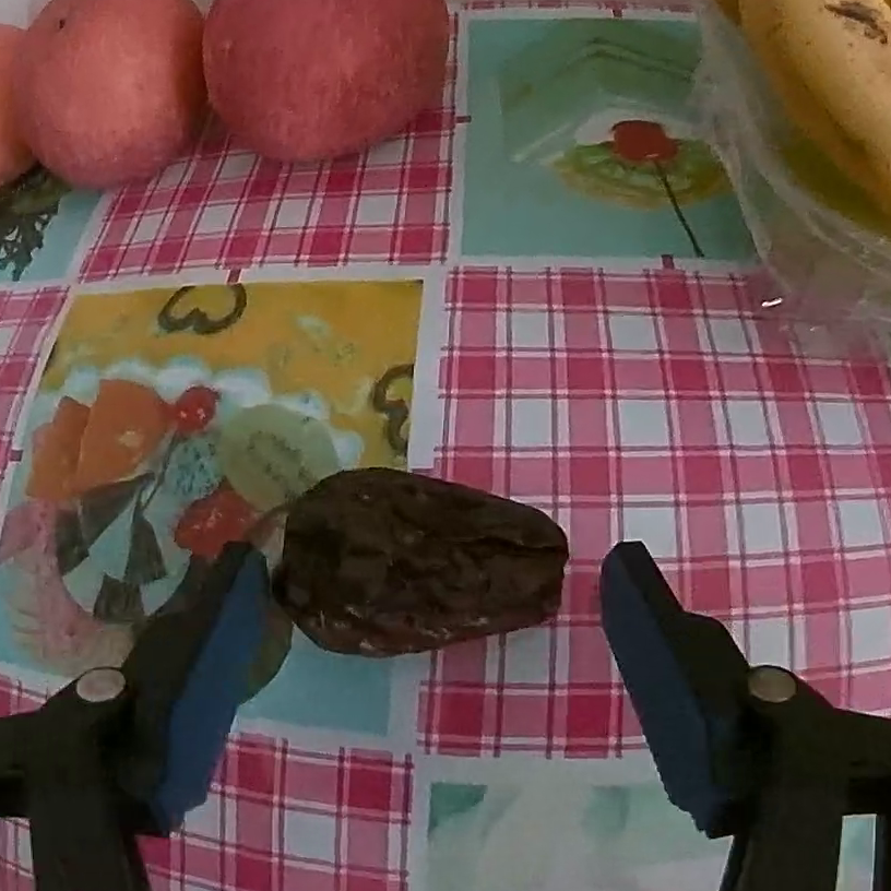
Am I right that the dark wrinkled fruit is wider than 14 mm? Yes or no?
yes
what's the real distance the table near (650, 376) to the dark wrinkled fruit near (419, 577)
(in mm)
Approximately 78 mm.
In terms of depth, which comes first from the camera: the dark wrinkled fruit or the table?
I'd say the dark wrinkled fruit.
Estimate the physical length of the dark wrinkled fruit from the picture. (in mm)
Maybe 53 mm.
